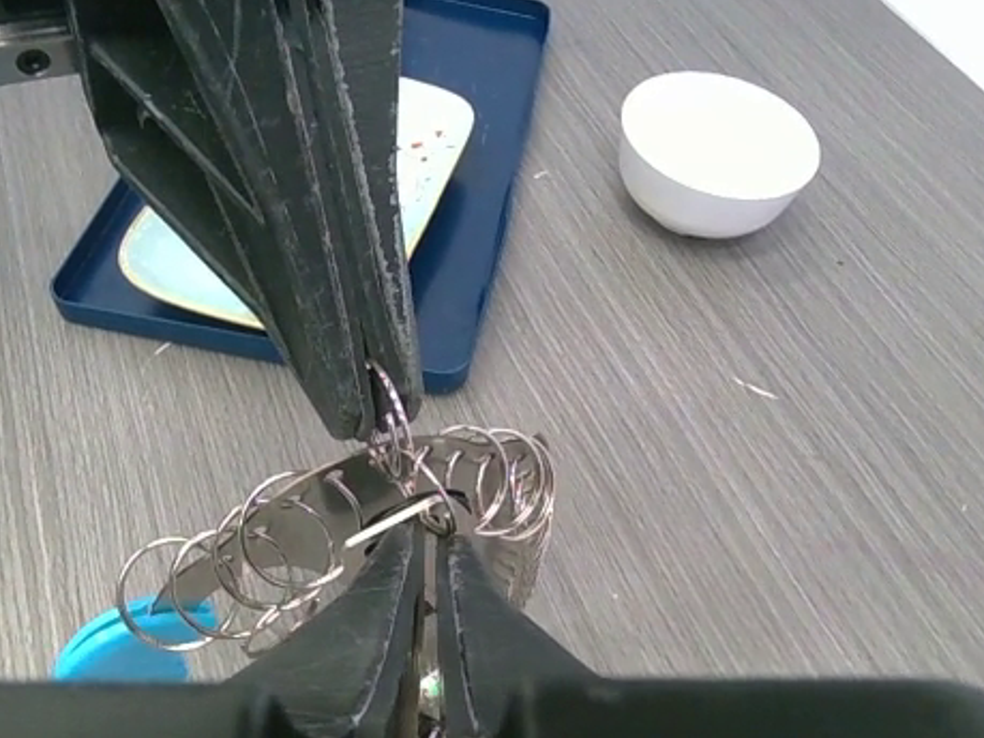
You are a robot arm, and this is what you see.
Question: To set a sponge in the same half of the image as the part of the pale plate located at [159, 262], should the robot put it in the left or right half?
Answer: left

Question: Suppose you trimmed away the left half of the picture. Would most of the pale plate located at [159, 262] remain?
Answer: no

